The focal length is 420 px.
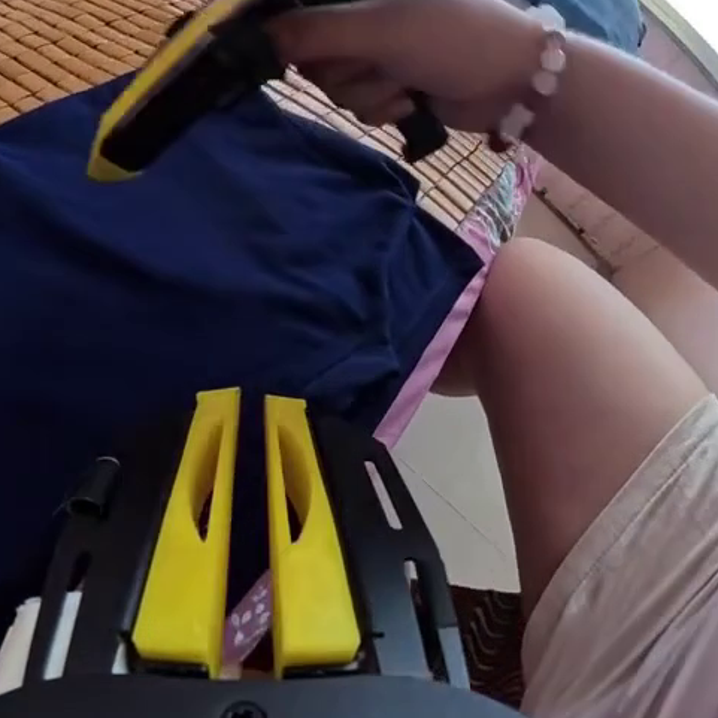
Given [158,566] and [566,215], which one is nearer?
[158,566]

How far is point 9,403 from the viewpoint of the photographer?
15.3cm

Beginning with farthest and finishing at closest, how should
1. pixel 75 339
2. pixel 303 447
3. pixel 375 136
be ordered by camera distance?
1. pixel 375 136
2. pixel 75 339
3. pixel 303 447

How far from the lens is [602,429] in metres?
0.27

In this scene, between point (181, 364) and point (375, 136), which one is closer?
point (181, 364)

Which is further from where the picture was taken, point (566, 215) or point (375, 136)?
point (566, 215)

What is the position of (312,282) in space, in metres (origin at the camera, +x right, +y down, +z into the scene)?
(-0.028, -0.048, 0.262)

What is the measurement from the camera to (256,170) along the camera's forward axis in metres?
0.29

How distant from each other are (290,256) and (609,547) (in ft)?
0.88

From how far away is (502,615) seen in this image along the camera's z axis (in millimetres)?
304

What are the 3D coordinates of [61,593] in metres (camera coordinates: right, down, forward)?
(-0.050, 0.041, 0.053)

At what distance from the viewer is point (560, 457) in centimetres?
28.4

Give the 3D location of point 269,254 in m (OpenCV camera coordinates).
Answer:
(-0.055, -0.067, 0.258)

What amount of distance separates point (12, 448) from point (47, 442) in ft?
0.06

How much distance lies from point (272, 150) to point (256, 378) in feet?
0.65

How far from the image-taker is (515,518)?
32.1 centimetres

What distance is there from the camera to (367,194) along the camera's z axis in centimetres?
32.0

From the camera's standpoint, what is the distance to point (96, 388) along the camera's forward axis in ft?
0.58

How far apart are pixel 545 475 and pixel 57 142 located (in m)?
0.43

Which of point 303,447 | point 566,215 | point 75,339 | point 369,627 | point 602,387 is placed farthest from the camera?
point 566,215

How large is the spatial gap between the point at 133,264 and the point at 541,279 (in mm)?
331

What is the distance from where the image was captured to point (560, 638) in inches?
8.18

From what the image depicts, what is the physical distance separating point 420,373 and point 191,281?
169 mm
